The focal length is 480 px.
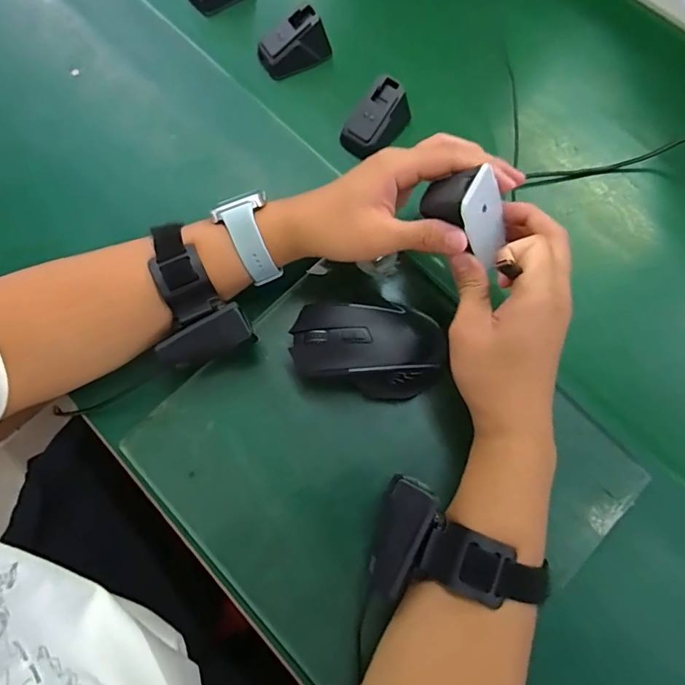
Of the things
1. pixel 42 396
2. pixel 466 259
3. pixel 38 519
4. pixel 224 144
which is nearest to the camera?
pixel 466 259

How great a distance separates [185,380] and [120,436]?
6.4 centimetres

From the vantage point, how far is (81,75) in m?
0.48

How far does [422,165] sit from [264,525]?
0.28 meters

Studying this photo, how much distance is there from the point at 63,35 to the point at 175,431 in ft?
1.41

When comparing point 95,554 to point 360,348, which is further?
point 95,554

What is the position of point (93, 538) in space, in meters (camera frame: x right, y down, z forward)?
(-0.274, 0.216, 0.529)

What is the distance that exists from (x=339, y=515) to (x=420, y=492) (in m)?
0.08

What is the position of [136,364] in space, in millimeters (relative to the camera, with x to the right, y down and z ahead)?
(-161, 17, 375)

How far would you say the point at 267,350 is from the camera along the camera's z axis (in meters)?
0.39

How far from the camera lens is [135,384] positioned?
37.2 cm

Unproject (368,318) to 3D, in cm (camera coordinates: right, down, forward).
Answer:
(1.9, -1.7, 35.2)

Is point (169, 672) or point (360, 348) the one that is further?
point (169, 672)

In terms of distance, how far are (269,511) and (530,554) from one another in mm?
181

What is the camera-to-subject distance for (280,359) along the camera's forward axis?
389 mm

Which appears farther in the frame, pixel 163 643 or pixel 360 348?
pixel 163 643

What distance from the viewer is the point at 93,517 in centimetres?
53.3

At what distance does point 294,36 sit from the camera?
1.494 feet

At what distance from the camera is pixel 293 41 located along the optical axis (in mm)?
456

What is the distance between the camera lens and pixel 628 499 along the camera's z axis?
355 millimetres

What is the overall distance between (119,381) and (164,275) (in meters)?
0.10

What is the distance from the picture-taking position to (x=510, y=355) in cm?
29.4

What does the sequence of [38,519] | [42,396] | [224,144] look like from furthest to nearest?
1. [38,519]
2. [224,144]
3. [42,396]
